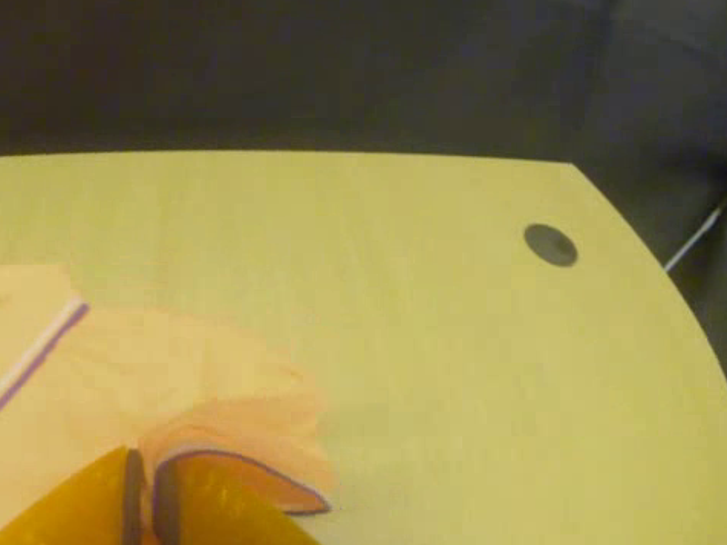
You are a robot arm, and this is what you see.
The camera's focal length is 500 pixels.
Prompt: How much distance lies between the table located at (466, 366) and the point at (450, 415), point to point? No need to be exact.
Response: 0.04 m

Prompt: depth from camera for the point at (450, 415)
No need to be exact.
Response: 0.27 m

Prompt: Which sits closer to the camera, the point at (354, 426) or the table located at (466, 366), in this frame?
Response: the point at (354, 426)

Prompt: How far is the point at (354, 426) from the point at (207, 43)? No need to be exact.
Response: 0.34 m

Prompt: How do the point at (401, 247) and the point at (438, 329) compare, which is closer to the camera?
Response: the point at (438, 329)

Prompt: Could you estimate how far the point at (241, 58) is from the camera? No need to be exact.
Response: 0.37 m

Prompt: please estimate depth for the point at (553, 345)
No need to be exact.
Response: 0.33 m

